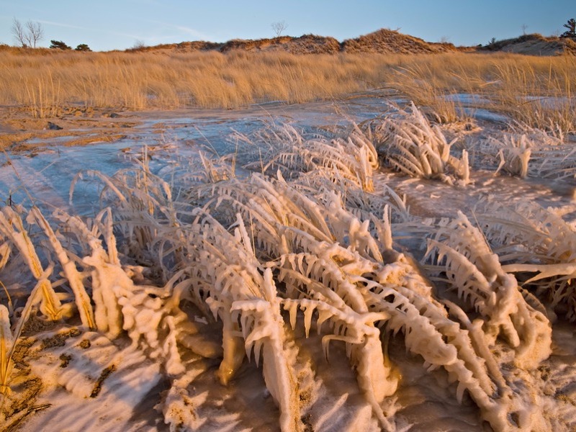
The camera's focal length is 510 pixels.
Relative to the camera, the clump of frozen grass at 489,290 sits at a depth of 45.2 in.
